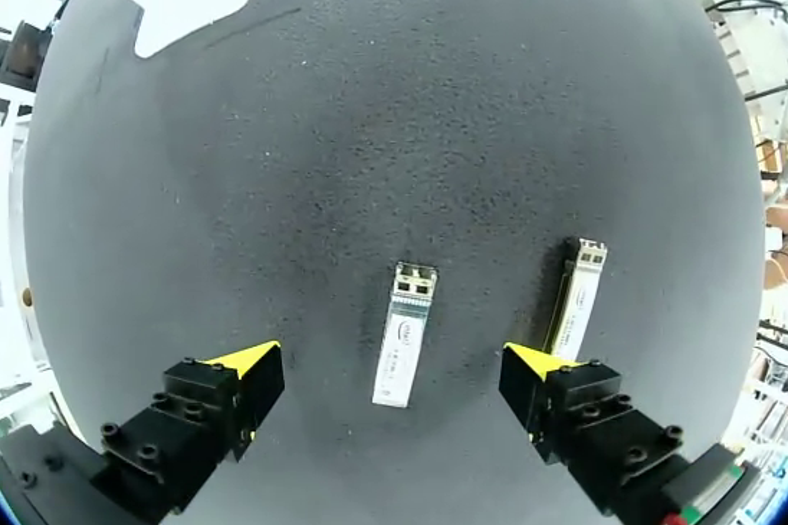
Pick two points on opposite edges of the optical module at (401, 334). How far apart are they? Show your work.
Actual size: about 1.4 cm
Opposite edges: (384, 331), (422, 339)
Size in the image = sqrt((422 - 384)^2 + (339 - 331)^2) = 39 px
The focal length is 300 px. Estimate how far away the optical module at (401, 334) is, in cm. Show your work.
Depth = focal length * actual size / size in the image = 300 * 1.4 / 39 = 10.8 cm
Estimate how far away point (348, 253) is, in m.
0.11
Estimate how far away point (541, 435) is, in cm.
6.5
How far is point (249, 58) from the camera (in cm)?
10.9
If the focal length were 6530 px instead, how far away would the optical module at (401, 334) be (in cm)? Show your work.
Depth = focal length * actual size / size in the image = 6530 * 1.4 / 39 = 234.4 cm
